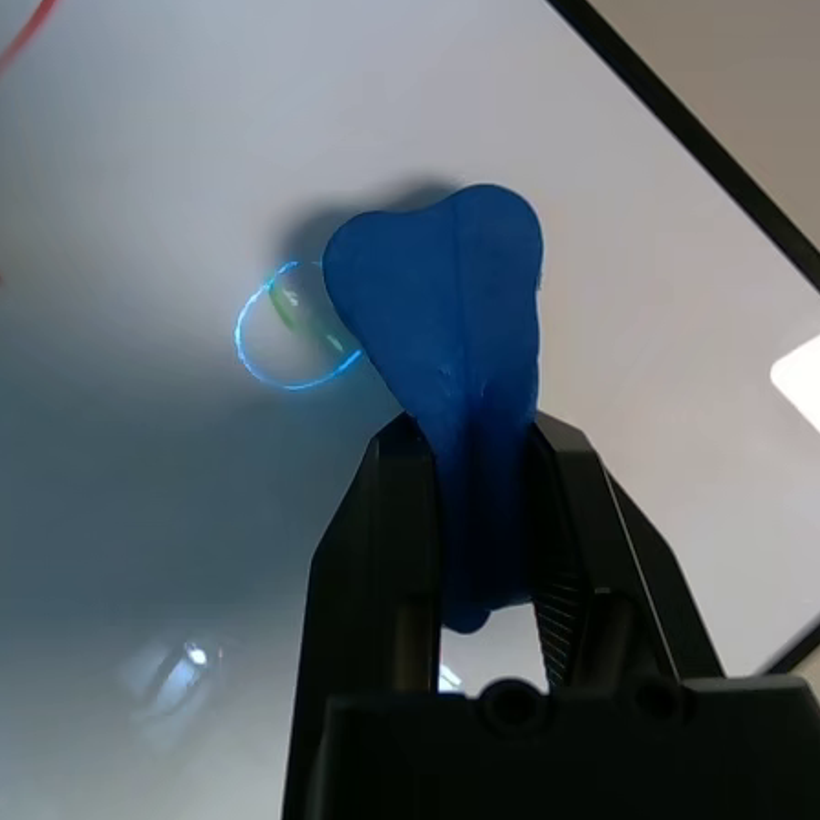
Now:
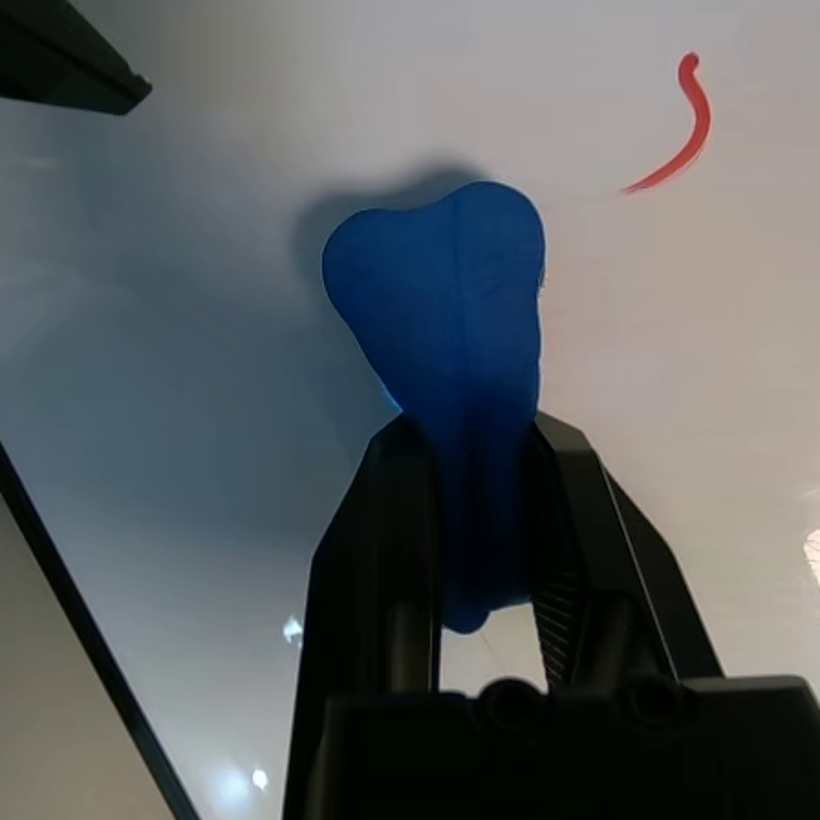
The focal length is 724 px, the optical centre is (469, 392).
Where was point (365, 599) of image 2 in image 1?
on the gripper
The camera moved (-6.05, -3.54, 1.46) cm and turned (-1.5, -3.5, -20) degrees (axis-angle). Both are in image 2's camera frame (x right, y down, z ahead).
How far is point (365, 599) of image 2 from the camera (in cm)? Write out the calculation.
Same point in image 1: it moves with the camera, so can't triangulate
Depth by eye ≈ 8.4 cm
